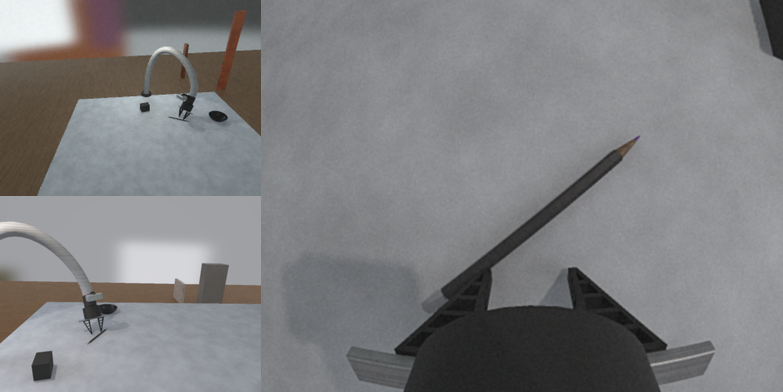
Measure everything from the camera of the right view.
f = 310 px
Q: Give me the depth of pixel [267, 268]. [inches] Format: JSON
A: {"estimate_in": 6.5}
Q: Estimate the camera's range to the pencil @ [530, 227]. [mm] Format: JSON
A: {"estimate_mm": 149}
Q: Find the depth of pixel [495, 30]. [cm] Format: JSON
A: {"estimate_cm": 17.7}
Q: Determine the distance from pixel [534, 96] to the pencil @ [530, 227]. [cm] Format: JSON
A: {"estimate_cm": 7.4}
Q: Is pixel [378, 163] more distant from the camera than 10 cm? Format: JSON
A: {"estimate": true}
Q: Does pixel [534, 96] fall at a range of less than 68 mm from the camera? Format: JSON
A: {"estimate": false}
